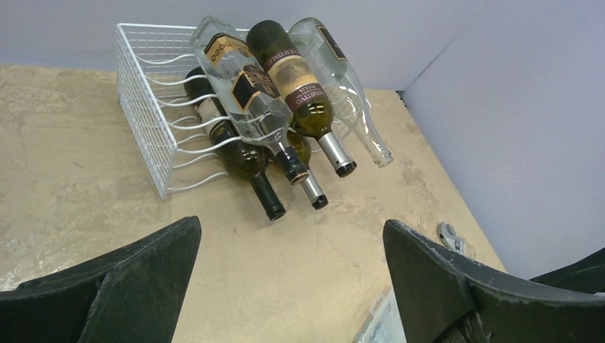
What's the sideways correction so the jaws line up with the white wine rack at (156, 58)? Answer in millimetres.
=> Close to 224 millimetres to the left.
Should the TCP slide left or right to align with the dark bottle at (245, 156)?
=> My answer: left.
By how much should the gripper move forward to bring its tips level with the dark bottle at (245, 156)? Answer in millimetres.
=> About 261 millimetres along the axis.
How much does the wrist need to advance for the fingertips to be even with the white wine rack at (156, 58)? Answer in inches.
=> Something like 14.4 inches.
